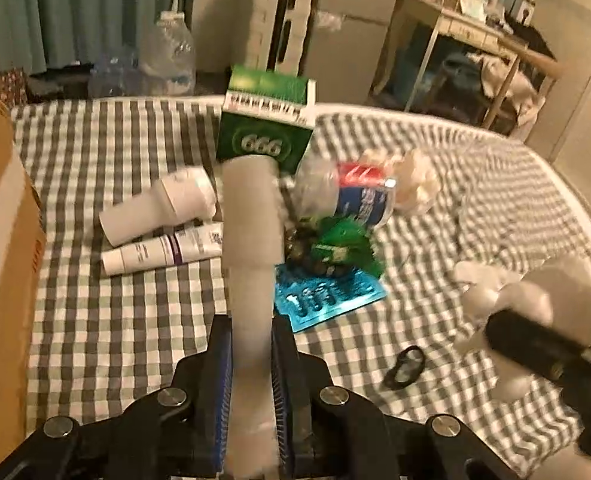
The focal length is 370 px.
> Which would the camera see as farther away: the white tube @ (252, 242) or pixel (249, 91)? Use a full sentence.
Depth comparison of the white tube @ (252, 242) and pixel (249, 91): the farther is pixel (249, 91).
> For this image, determine the depth of pixel (223, 88). Use a full sentence.
Seen from the camera, pixel (223, 88) lies at a depth of 1698 millimeters.
> How far does the camera sit from pixel (45, 138)? Use a full sentence.
Seen from the camera, pixel (45, 138) lies at a depth of 319 millimeters.
> The white tube @ (252, 242) to pixel (332, 72), how far? Use a full sentence.
The white tube @ (252, 242) and pixel (332, 72) sit about 1747 millimeters from each other.
> When you look at this picture and think about how far things are from the camera, which would you say is nearer, pixel (332, 72) or pixel (219, 429)? Use a full sentence.
In the comparison between pixel (332, 72) and pixel (219, 429), the closer to the camera is pixel (219, 429).
> Pixel (325, 75) vs pixel (285, 373), which is nearer the lens? Use a full sentence.
Of pixel (285, 373) and pixel (325, 75), the one nearer the lens is pixel (285, 373).
> What distance is there between pixel (325, 75) and pixel (45, 138)? Use a full sentence.
The 3D distance between pixel (325, 75) and pixel (45, 138) comes to 1551 millimeters.
